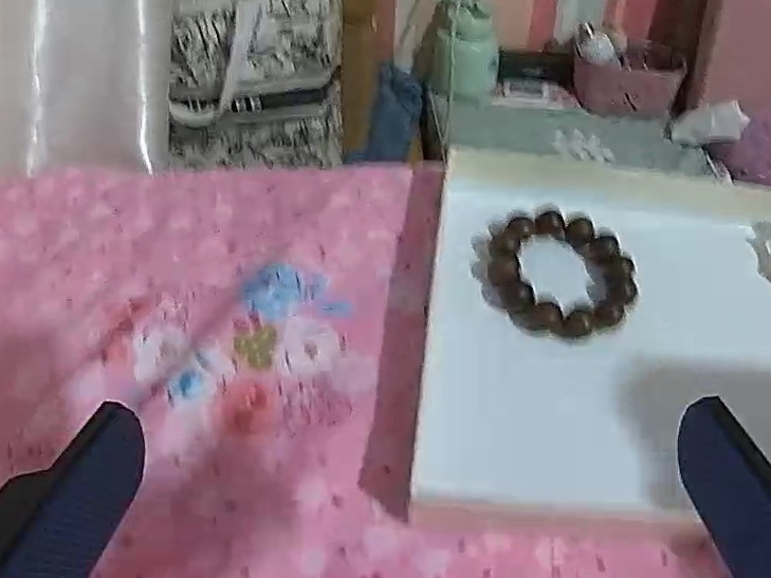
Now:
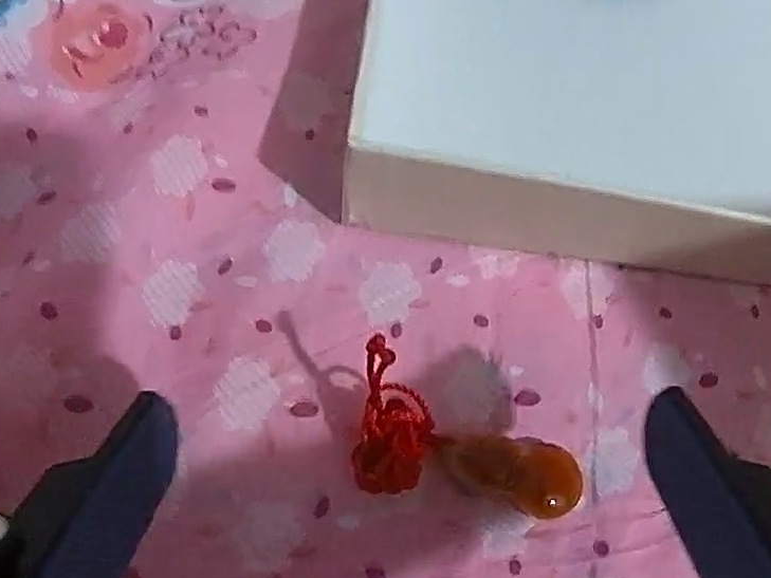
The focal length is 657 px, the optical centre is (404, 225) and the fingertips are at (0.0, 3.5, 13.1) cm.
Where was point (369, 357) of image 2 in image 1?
out of view
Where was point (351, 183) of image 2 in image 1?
[413, 510]
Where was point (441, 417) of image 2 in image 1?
out of view
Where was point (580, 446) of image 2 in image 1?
out of view
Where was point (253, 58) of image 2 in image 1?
[350, 424]
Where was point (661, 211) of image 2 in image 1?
[604, 521]
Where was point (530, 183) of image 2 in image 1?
[510, 509]
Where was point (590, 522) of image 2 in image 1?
out of view
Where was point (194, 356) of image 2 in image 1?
out of view
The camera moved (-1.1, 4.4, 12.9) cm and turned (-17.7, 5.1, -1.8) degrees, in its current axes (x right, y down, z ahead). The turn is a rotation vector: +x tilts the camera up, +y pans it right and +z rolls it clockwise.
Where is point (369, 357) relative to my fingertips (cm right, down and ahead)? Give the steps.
Same point in image 1: out of view, so can't triangulate
Estimated depth: about 13.1 cm
Right of the camera = (x - centre x) * depth / focal length = (369 - 404) * 13.1 / 657 = -0.7 cm
Down from the camera = (y - centre y) * depth / focal length = (357 - 225) * 13.1 / 657 = 2.6 cm
From the fingertips = (right, down, depth) - fingertips = (-0.7, 2.6, 13.1) - (0.0, 3.5, 13.1) = (-0.7, -0.9, 0.0) cm
Between the fingers? yes
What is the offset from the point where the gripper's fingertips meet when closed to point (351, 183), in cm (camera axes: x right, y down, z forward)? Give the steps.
Same point in image 1: (413, 510)
Lens distortion: too large to triangulate
Estimated depth: about 14.7 cm
Right of the camera = (x - centre x) * depth / focal length = (351 - 404) * 14.7 / 657 = -1.2 cm
Down from the camera = (y - centre y) * depth / focal length = (183 - 225) * 14.7 / 657 = -0.9 cm
From the fingertips = (right, down, depth) - fingertips = (-1.2, -0.9, 14.7) - (0.0, 3.5, 13.1) = (-1.2, -4.4, 1.6) cm
Between the fingers? no
